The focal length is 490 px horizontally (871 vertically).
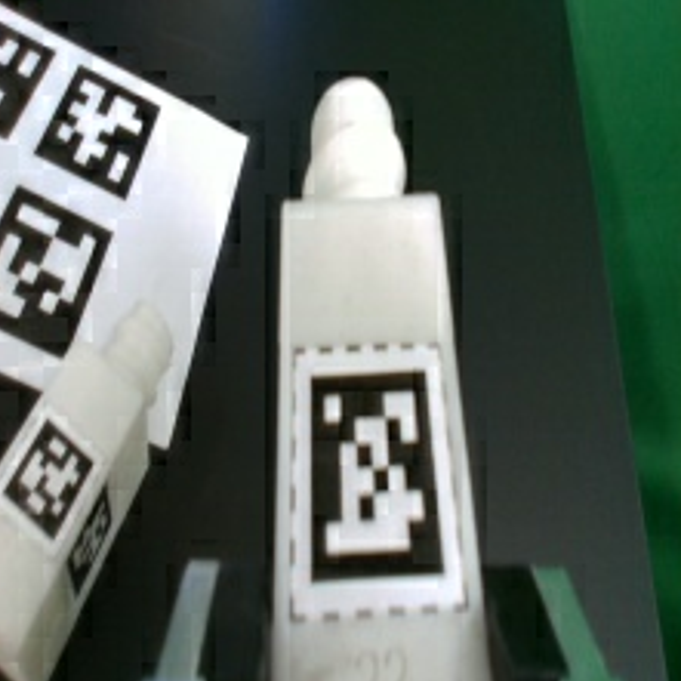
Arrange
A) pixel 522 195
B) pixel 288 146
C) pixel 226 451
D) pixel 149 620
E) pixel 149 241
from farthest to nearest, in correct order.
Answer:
pixel 522 195, pixel 288 146, pixel 149 241, pixel 226 451, pixel 149 620

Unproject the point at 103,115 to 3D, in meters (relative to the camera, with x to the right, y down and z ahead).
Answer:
(-0.129, -0.069, 0.267)

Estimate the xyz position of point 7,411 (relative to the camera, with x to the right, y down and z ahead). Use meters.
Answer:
(-0.135, 0.016, 0.198)

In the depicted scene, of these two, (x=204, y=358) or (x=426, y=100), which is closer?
(x=204, y=358)

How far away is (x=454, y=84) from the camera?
0.363 m

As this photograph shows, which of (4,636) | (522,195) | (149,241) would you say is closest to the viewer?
(4,636)

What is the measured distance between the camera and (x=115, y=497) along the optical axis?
18.6 centimetres

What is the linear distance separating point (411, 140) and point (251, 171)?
4.39 inches

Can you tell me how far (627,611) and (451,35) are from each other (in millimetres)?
262

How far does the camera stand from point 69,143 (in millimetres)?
255

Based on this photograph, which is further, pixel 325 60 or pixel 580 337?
pixel 325 60

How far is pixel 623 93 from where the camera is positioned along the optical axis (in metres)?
0.520

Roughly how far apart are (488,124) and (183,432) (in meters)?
0.251

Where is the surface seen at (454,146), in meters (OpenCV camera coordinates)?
(0.079, -0.076, 0.337)

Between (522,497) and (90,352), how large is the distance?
20.2 cm

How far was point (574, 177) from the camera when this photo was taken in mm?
356

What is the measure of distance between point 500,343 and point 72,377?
217 mm

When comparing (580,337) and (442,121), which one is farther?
(442,121)

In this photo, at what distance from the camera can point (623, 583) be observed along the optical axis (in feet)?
0.804

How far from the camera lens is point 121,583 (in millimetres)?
189

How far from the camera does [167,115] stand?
280mm

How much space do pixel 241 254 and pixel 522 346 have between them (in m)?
0.164

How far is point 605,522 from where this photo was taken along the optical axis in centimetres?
25.6
